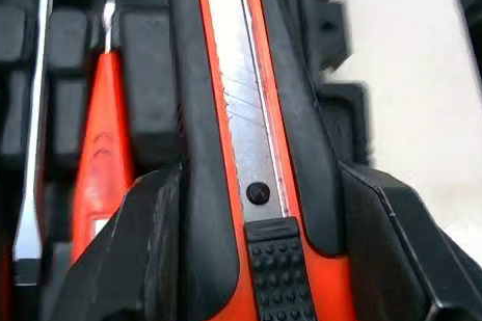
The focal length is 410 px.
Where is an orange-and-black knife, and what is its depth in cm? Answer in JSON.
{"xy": [267, 292], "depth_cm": 8.0}
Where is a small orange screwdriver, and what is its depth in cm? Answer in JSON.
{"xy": [105, 178], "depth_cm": 12.3}
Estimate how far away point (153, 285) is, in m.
0.062
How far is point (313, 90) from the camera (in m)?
0.098
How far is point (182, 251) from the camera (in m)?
0.083
